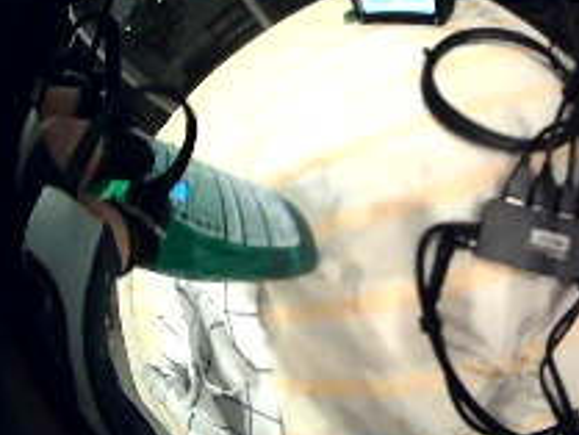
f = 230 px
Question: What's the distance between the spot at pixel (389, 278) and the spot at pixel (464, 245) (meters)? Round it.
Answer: around 0.05 m

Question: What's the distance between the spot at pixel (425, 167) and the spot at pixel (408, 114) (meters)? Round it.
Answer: around 0.05 m

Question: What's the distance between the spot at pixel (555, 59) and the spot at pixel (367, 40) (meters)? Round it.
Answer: around 0.21 m

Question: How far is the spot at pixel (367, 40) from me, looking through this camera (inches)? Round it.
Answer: around 8 in

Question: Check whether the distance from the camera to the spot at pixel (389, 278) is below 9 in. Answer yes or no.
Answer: yes

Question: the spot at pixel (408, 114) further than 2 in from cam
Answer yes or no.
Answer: yes

